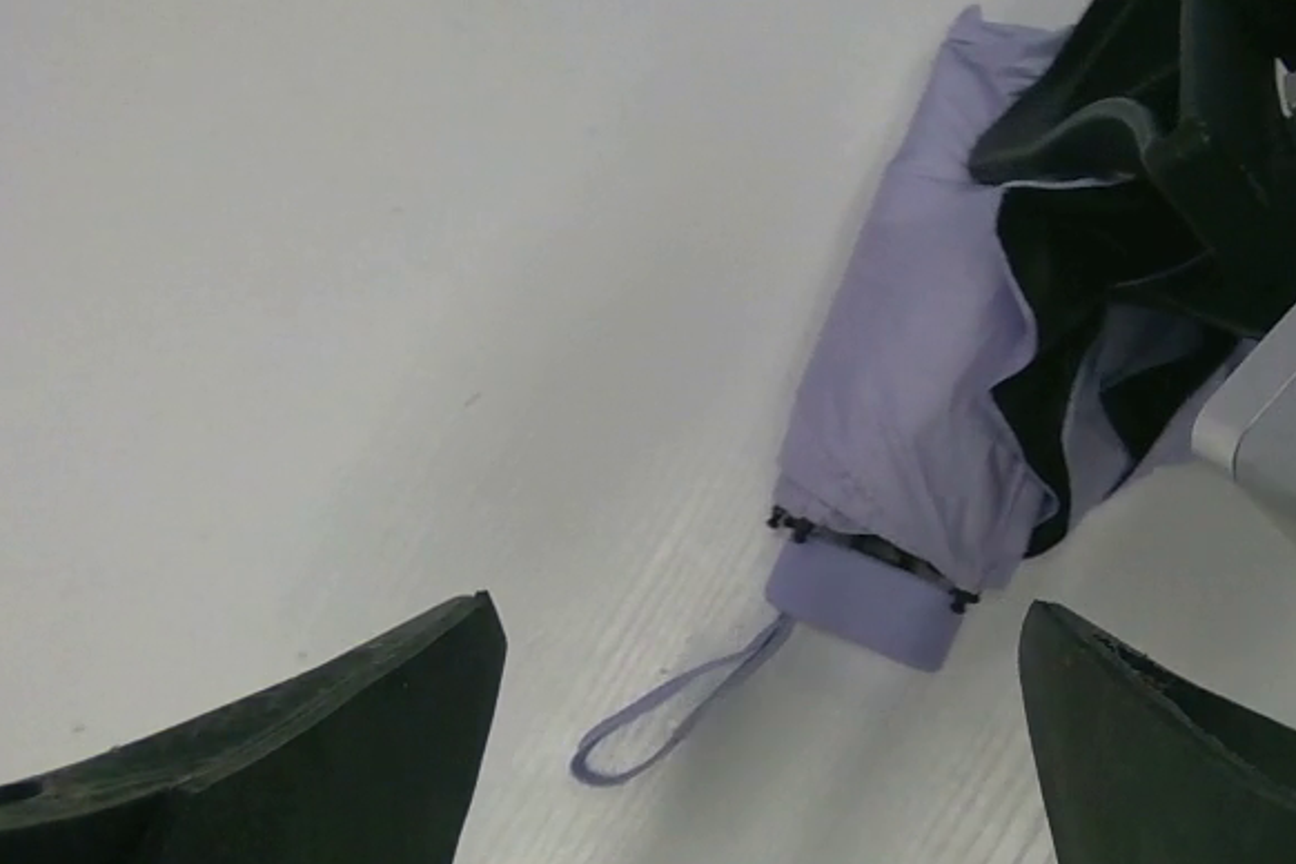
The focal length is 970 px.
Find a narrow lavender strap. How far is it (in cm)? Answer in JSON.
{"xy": [769, 640], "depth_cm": 28.3}
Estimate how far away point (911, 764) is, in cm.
27.8
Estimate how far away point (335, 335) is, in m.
0.299
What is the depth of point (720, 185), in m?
0.304
